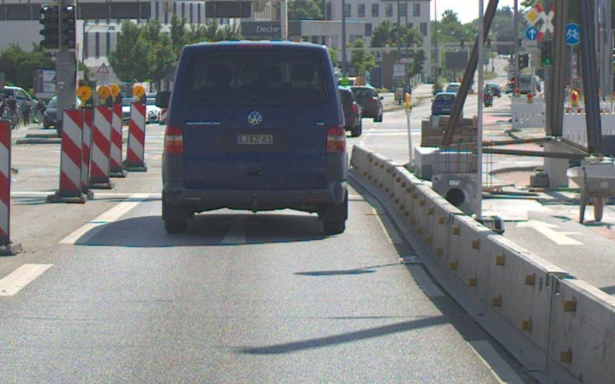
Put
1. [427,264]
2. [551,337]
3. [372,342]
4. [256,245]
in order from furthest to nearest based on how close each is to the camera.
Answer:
1. [256,245]
2. [427,264]
3. [372,342]
4. [551,337]

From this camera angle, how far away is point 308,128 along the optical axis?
23697 mm

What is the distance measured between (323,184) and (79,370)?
1097 centimetres

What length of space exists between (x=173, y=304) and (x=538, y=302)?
3.57 m

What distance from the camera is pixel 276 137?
2376cm

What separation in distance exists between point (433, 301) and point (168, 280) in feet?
8.12

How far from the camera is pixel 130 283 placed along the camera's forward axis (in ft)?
60.4

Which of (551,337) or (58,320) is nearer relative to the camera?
(551,337)

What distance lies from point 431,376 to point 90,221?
14314mm

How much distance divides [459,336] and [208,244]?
848 cm

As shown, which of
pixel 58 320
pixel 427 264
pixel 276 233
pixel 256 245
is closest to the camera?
pixel 58 320

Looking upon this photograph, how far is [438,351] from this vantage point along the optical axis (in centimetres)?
1376

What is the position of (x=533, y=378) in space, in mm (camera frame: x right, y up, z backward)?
(1151, -945, -12573)

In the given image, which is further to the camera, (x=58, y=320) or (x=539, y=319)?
(x=58, y=320)

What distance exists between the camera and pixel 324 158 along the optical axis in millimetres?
23694

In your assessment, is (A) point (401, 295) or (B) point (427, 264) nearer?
(A) point (401, 295)

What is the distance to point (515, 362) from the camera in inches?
524

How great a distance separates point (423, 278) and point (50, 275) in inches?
114

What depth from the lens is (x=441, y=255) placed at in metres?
21.0

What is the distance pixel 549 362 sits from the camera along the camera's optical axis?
1311cm

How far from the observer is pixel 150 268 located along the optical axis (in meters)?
20.0

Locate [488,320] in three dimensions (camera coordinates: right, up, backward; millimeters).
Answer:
(1147, -806, -15602)

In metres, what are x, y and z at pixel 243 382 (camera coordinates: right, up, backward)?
(-0.32, -0.95, -12.29)
